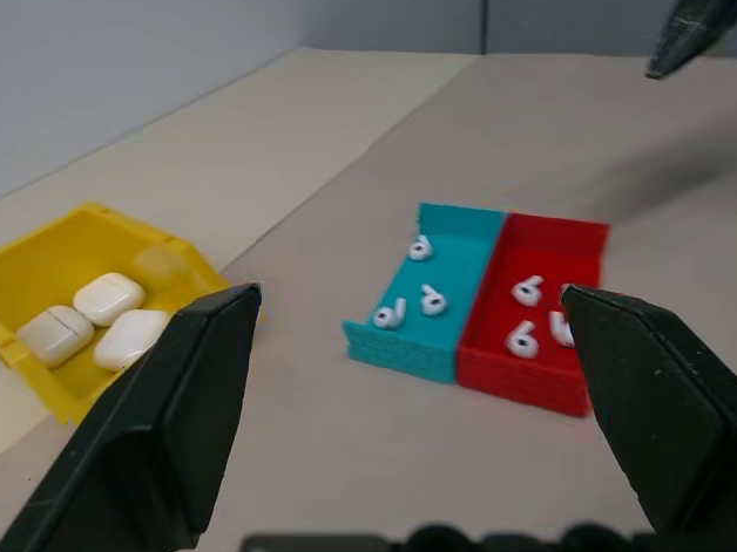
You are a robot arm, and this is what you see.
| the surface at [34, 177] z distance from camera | 57.7cm |
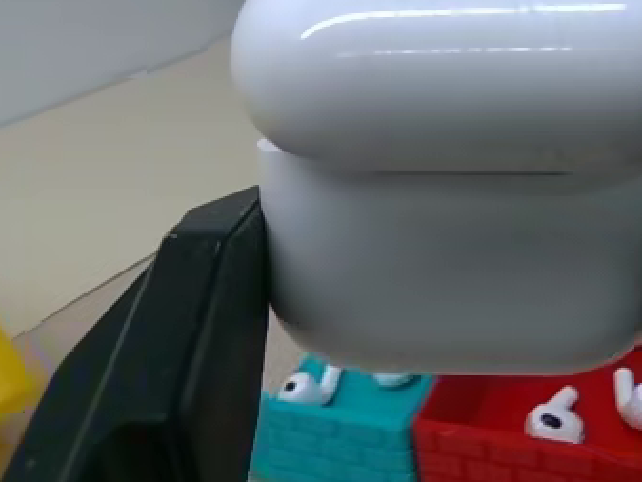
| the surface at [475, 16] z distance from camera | 7.0cm |
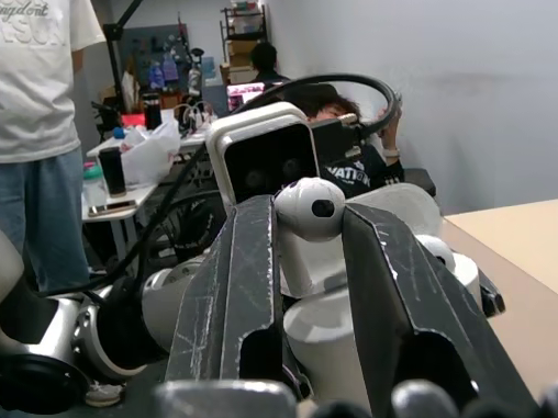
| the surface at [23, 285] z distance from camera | 28.2cm |
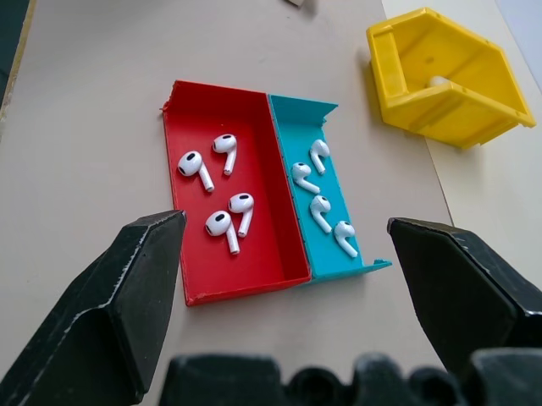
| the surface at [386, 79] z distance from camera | 33.9cm |
